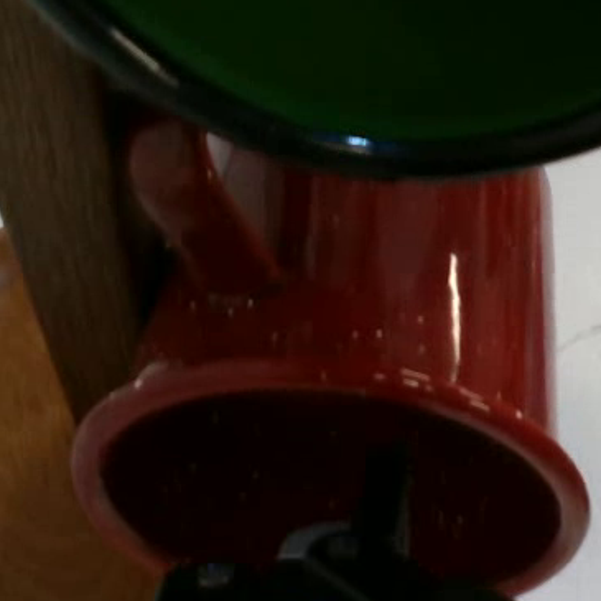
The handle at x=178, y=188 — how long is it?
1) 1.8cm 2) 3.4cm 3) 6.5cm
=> 2)
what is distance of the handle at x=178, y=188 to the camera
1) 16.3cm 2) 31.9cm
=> 1)
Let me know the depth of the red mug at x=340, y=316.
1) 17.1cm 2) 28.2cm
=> 1)
